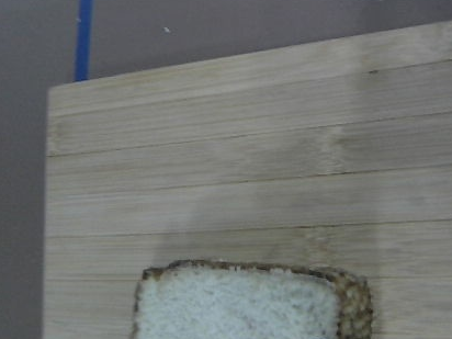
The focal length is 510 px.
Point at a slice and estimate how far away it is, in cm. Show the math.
Position in the image: (202, 311)
Endpoints: (136, 310), (371, 310)
Size in the image = 371 - 136 = 235 px
Real size ≈ 8.5 cm
Depth = focal length × real size / size in the image = 510 × 8.5 / 235 = 18.4 cm
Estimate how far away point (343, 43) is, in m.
0.242
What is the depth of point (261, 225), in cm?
23.6
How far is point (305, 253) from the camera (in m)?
0.227
